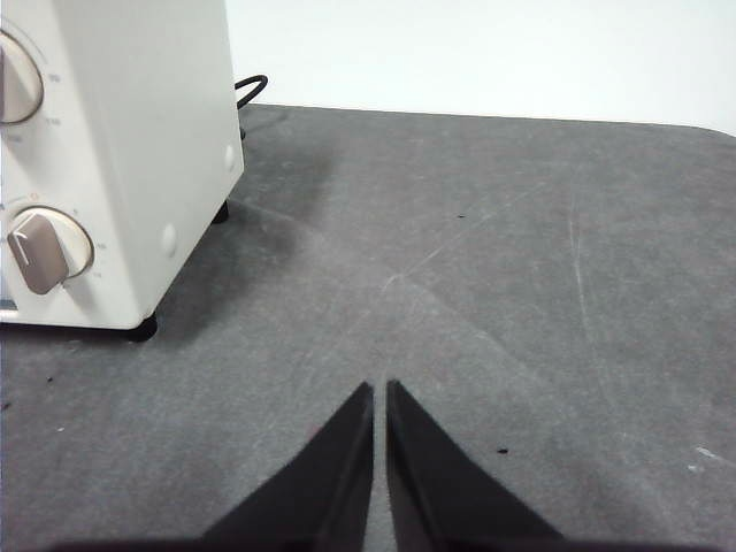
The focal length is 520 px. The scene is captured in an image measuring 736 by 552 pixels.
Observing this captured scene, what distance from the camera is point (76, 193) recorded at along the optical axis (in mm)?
225

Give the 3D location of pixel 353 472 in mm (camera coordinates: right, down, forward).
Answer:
(-4, 33, 86)

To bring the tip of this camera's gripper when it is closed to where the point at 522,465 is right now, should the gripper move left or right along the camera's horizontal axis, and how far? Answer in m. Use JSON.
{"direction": "right", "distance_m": 0.066}

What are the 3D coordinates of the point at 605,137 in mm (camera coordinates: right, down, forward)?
(278, -167, 635)

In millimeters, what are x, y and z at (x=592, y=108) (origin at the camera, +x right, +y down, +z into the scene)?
(278, -215, 674)

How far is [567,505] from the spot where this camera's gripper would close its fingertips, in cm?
14.8

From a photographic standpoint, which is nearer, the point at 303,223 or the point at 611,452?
the point at 611,452

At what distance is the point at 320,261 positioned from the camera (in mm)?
378

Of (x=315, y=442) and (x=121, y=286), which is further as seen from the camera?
(x=121, y=286)

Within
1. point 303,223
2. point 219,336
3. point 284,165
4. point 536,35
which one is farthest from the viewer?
point 536,35

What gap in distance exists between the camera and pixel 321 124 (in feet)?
2.07

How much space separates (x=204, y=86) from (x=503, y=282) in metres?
0.24

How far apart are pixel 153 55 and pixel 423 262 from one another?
0.22m

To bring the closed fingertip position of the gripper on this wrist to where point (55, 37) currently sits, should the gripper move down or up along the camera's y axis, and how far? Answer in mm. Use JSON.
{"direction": "up", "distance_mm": 117}

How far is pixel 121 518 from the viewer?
21.2cm

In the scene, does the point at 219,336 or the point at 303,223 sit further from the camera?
the point at 303,223

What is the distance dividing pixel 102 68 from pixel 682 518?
0.31 metres

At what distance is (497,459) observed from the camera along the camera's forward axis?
24.3 cm

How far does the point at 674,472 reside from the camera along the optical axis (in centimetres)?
24.2

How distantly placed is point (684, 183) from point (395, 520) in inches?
21.18

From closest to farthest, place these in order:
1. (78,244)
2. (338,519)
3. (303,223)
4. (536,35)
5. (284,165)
(338,519), (78,244), (303,223), (284,165), (536,35)

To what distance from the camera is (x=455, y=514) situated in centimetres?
7.0

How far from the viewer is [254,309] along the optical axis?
32.8 centimetres

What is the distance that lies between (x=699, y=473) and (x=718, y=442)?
2.6cm

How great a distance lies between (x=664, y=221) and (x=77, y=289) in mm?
447

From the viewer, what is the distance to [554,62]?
2.110 feet

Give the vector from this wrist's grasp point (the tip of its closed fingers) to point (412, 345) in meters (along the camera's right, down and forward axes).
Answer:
(0.020, 0.013, 0.184)
